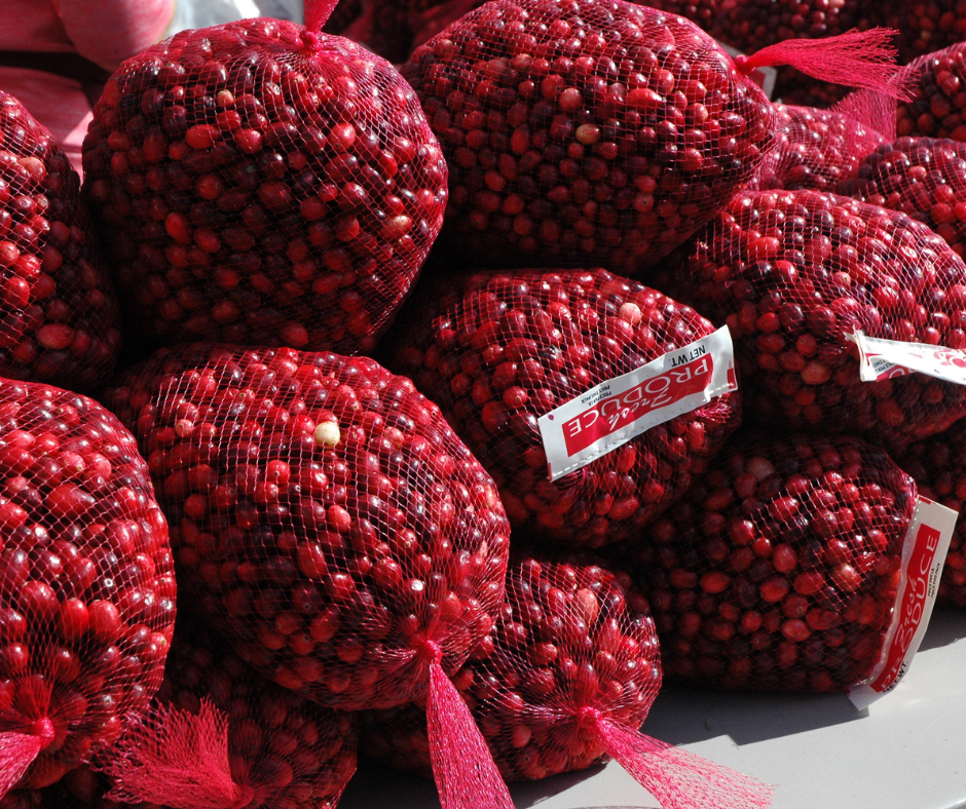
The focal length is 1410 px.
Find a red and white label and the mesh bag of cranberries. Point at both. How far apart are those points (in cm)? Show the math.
Red and white label: at (911, 598), depth ≈ 78.9 cm
Mesh bag of cranberries: at (553, 369), depth ≈ 72.9 cm
Offset across the image ≈ 23.9 cm
Depth offset = 78.9 - 72.9 = 6.0 cm
Distance = sqrt(offset across the image^2 + depth offset^2) = sqrt(23.9^2 + 6.0^2) = 24.6 cm
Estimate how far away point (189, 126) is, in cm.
67.3
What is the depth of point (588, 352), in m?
0.737
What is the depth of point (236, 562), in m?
0.653
